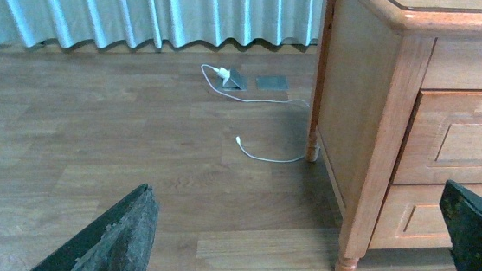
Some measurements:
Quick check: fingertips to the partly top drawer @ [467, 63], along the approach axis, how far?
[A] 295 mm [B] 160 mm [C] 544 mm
A

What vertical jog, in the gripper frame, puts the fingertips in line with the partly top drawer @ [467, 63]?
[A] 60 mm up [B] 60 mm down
B

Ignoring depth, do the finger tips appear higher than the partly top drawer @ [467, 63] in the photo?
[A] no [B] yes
A

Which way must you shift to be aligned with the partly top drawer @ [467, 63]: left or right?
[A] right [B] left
A

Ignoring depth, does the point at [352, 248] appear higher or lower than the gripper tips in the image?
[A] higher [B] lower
B

